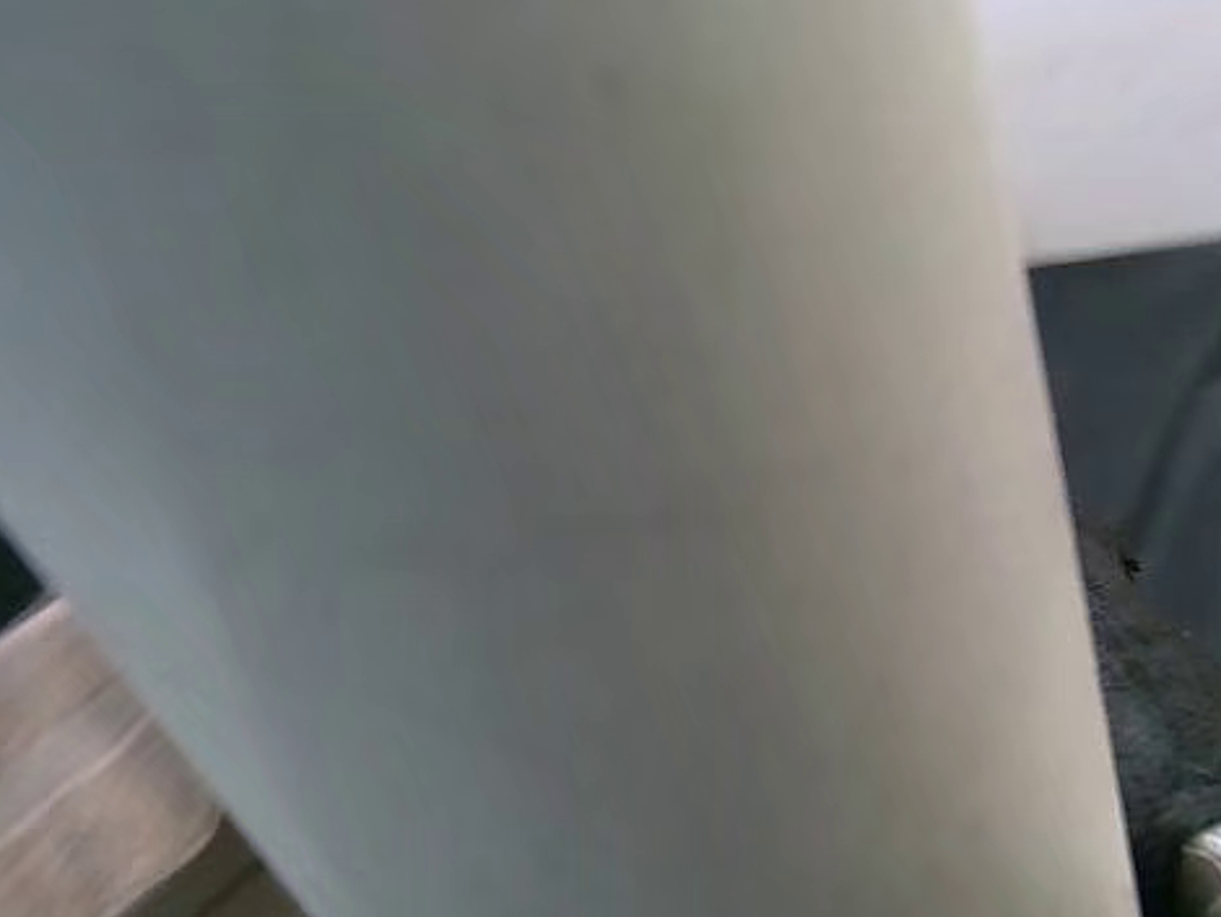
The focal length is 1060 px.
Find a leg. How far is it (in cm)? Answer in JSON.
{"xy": [583, 515], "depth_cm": 4.9}
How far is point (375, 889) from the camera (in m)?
0.064
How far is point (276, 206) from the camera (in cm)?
4.3
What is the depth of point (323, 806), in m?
0.060
